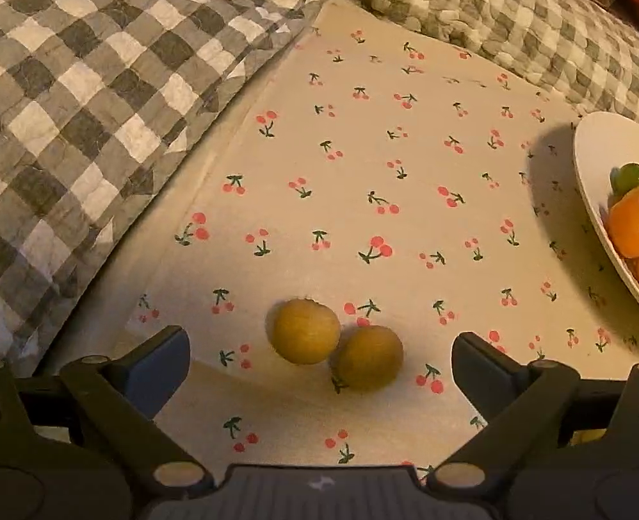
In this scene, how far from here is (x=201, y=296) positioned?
0.614 ft

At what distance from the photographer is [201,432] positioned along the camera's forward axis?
0.161 m

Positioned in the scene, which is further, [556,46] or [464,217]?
[556,46]

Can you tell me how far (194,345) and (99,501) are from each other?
126mm

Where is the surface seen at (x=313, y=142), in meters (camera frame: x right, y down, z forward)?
(-0.003, -0.062, 0.249)

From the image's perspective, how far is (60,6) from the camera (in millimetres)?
162

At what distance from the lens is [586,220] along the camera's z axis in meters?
0.294

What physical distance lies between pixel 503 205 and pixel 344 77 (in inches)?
4.98

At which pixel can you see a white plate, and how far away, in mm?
(591, 147), 281 mm

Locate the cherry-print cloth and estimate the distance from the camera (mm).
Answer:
[399, 147], 268 mm

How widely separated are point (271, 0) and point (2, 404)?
0.852 ft

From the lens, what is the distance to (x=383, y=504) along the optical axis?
56 mm

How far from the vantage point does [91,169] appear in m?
0.158

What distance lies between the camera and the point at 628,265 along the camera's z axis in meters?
0.250

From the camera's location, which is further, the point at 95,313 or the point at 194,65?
the point at 194,65

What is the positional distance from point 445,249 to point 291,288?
0.087 metres

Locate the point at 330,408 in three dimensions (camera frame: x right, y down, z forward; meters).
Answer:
(0.004, 0.058, 0.181)

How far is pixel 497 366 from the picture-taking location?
0.355 feet

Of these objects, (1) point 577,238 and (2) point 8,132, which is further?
(1) point 577,238
